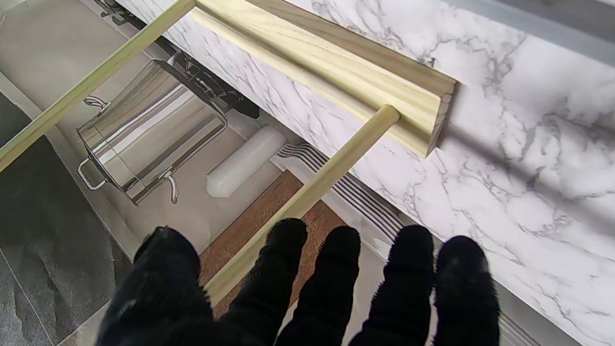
Question: The spot at 327,197 — depth? Give it in mm.
Answer: 504

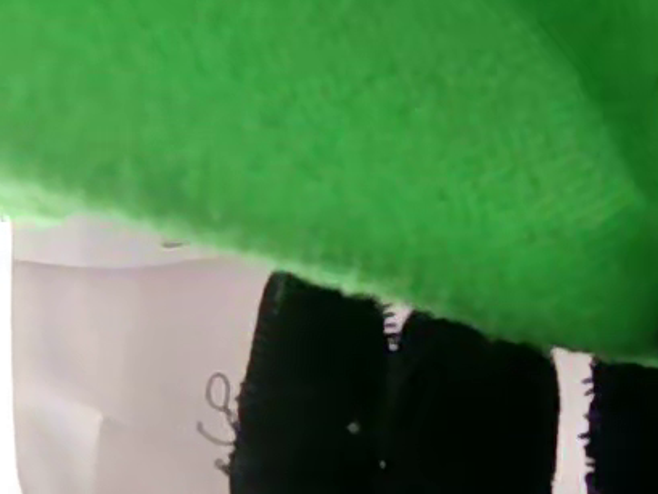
Question: The spot at 140,349 — depth? Give it in mm.
Answer: 570

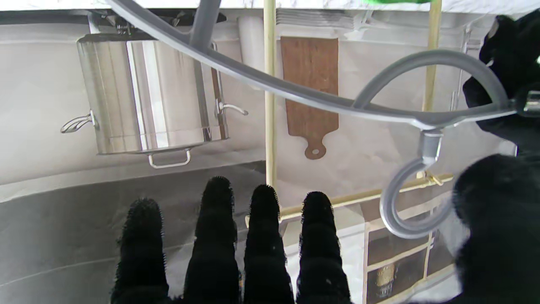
Question: The spot at 251,47 — depth? Give it in mm.
Answer: 530

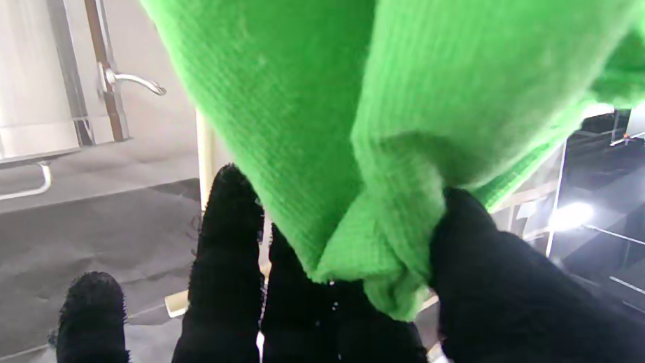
Question: The spot at 311,325 — depth? Give it in mm.
Answer: 102

